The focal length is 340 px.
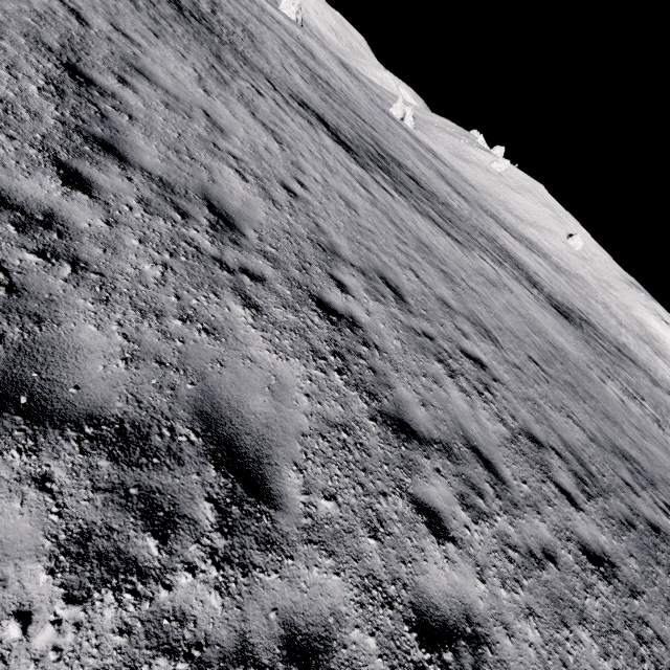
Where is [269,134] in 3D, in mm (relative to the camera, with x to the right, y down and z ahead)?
(-1990, -6097, 10188)

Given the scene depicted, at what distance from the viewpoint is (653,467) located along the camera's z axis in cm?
1127

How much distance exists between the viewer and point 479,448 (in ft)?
18.1

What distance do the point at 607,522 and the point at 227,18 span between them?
30.8 metres

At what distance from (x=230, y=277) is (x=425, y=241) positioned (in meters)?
10.6

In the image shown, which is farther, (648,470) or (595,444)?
(648,470)

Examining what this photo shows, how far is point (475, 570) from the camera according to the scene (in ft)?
12.3

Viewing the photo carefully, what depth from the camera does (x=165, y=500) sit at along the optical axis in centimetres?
244

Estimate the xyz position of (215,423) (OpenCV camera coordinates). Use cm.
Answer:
(-109, 81, 305)

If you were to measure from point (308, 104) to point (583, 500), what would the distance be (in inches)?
831

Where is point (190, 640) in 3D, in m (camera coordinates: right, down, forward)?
(-0.88, 1.86, 2.04)

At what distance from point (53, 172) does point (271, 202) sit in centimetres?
378

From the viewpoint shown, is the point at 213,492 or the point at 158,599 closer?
the point at 158,599

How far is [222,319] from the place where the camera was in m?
3.96

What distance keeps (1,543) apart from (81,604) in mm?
548

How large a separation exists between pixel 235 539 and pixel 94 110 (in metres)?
6.48

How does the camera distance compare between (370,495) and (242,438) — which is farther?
(370,495)

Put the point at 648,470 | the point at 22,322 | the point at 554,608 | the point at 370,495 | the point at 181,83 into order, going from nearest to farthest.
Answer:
the point at 22,322 < the point at 370,495 < the point at 554,608 < the point at 181,83 < the point at 648,470

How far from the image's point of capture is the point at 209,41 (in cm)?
1386

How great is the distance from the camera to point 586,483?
7.15 meters

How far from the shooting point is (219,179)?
247 inches

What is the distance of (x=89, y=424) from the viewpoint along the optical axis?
8.07 feet

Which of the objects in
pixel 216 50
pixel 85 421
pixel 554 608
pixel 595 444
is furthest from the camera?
pixel 216 50
